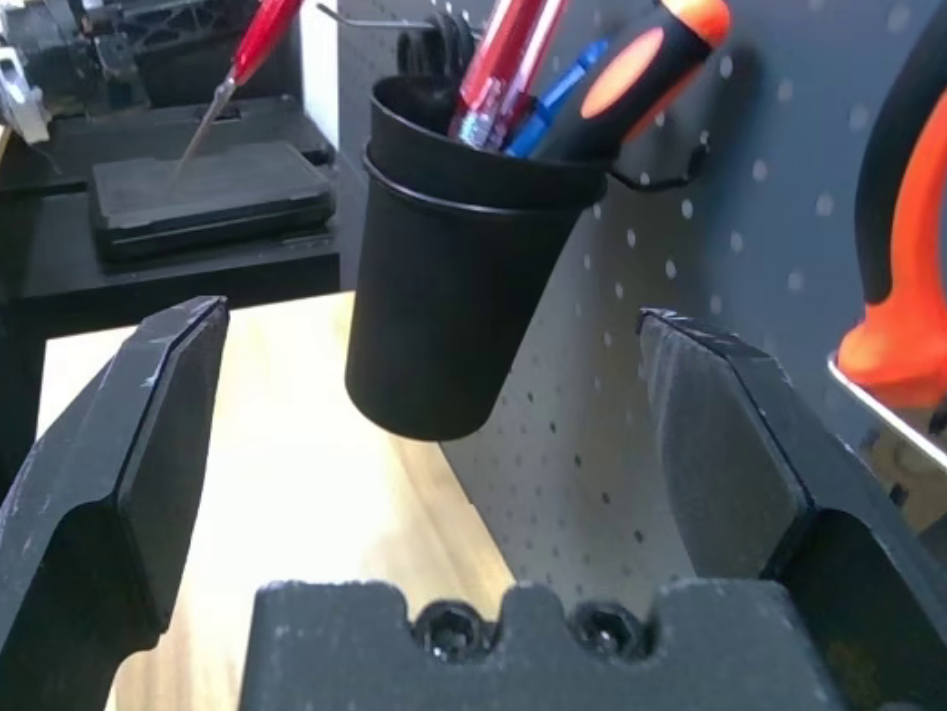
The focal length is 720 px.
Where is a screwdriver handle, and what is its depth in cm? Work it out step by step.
Location: (654, 57)
Opposite edges: (605, 57), (664, 108)
Apparent size = sqrt((664 - 605)^2 + (108 - 57)^2) = 78 px
Real size: about 2.4 cm
Depth = focal length * real size / apparent size = 720 * 2.4 / 78 = 22.2 cm
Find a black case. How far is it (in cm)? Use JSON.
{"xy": [254, 189], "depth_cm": 100.1}
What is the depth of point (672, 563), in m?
0.286
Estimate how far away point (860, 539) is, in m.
0.075
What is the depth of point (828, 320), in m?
0.201
